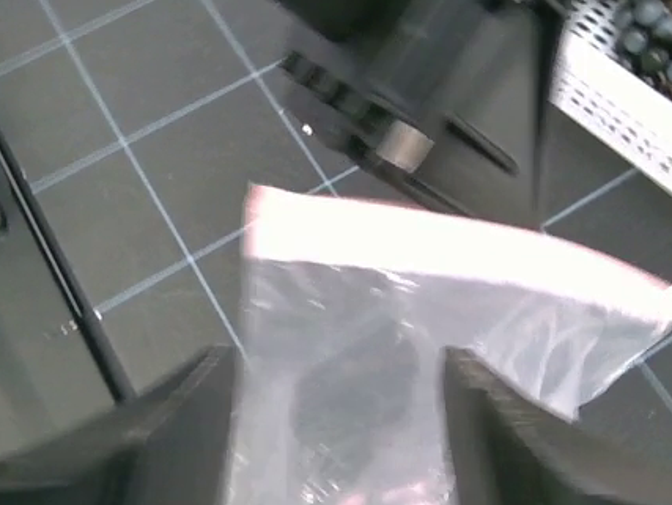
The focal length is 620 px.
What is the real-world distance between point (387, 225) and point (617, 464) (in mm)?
71

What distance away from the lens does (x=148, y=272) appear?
16.38 inches

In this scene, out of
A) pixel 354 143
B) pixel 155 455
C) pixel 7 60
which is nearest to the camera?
pixel 155 455

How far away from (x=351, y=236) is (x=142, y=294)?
30.8cm

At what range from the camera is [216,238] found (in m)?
0.423

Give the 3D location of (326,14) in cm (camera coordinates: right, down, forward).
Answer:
(-0.2, -5.5, 14.6)

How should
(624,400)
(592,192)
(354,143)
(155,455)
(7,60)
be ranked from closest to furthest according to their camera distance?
1. (155,455)
2. (354,143)
3. (624,400)
4. (592,192)
5. (7,60)

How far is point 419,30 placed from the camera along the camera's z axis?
0.132 m

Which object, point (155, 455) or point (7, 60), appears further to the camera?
point (7, 60)

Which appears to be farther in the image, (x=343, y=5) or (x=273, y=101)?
(x=273, y=101)

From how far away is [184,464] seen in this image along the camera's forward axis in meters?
0.102

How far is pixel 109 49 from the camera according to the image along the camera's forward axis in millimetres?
475

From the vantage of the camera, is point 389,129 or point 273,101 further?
point 273,101

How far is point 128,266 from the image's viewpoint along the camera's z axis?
1.371ft

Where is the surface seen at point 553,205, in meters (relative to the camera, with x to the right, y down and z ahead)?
(0.151, -0.033, 0.428)

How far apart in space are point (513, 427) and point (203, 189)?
0.370m

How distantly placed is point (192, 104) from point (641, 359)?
35.7 cm

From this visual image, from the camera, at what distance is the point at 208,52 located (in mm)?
472

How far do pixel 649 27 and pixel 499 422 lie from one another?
41.8 centimetres

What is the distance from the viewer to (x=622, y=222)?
1.387ft

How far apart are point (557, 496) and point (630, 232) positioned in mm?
396

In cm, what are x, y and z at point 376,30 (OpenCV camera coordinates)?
(1.0, -5.1, 14.5)

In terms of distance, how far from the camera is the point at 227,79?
18.28 inches
